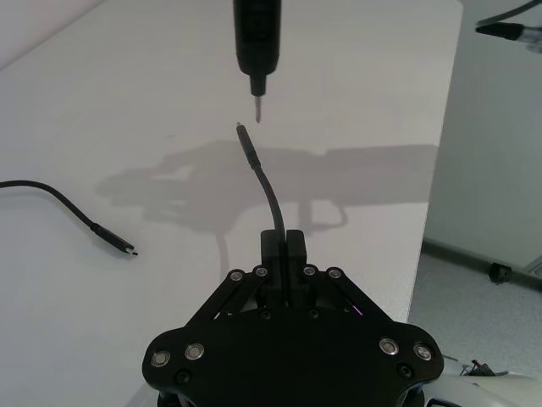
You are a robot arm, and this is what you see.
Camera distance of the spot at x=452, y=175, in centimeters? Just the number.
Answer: 87.5
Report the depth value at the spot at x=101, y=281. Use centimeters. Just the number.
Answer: 24.2
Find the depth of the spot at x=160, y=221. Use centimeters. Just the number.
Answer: 27.1
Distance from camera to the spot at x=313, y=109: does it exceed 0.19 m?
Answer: Yes.
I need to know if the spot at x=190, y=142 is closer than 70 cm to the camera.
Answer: Yes.
